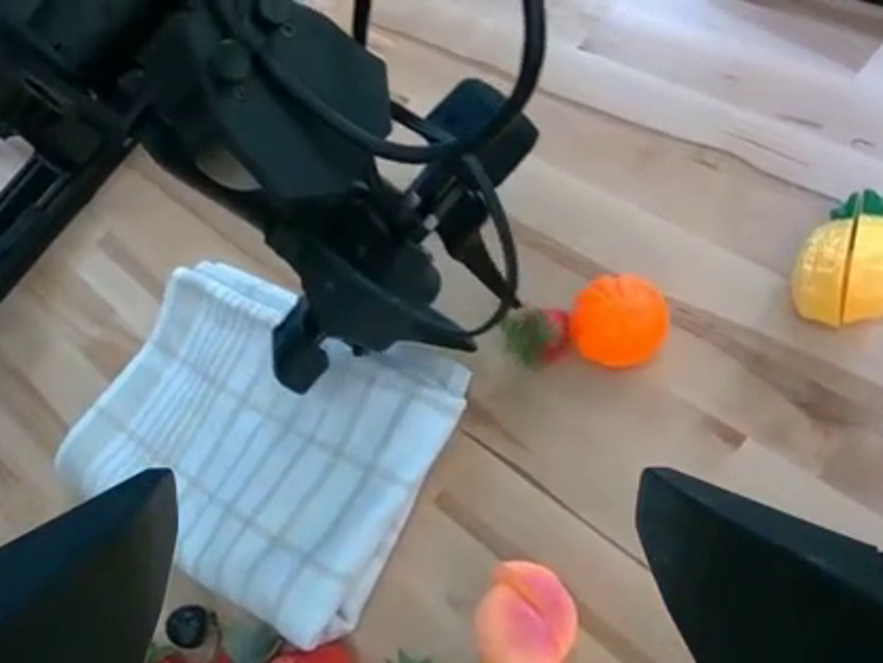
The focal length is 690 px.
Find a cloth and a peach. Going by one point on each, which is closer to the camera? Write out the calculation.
Cloth: pixel (302, 468), depth: about 41.0 cm
Peach: pixel (527, 608), depth: about 33.0 cm
Comparison: 33.0 < 41.0
Closer to the camera: peach
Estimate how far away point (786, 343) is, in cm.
36.9
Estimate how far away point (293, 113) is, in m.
0.24
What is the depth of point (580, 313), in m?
0.38
